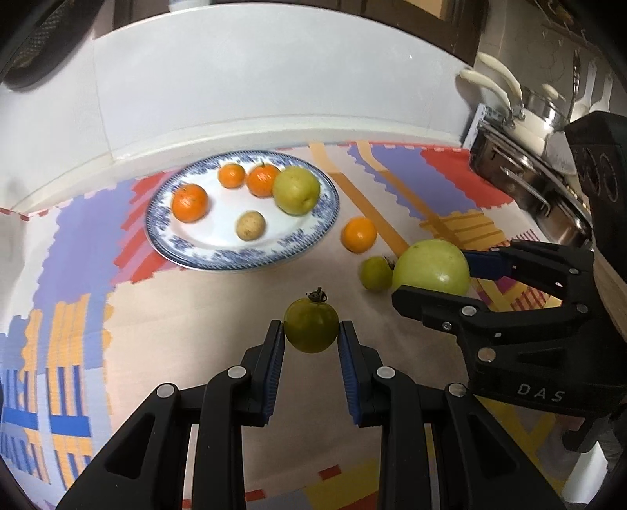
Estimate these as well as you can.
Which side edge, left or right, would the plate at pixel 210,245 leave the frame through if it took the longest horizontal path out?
right
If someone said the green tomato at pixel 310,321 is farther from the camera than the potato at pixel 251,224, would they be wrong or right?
wrong
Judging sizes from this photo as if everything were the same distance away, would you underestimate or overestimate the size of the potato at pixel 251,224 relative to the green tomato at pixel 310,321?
underestimate
